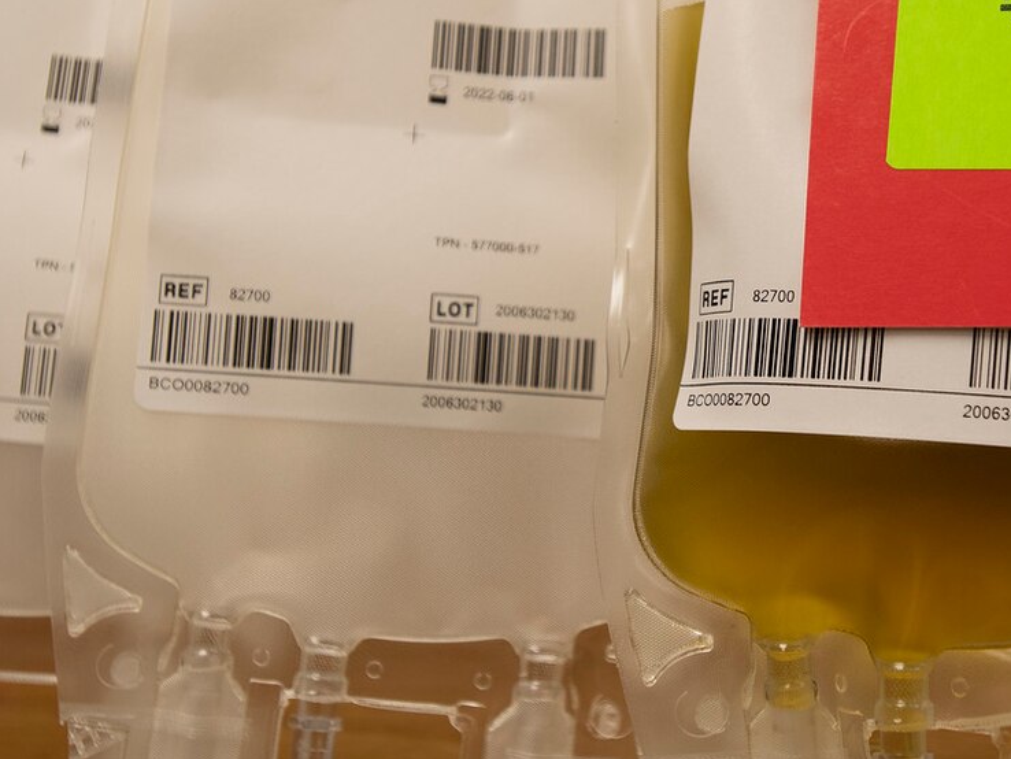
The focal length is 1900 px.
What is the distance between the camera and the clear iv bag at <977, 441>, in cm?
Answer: approx. 30.6 centimeters
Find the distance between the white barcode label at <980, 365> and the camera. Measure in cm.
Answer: approx. 31.0 centimeters
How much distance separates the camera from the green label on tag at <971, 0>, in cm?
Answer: approx. 32.3 centimeters
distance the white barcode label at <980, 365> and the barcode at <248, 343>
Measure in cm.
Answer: approx. 14.0 centimeters
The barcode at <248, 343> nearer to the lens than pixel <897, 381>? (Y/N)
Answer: N
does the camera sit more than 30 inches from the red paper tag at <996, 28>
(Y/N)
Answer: N
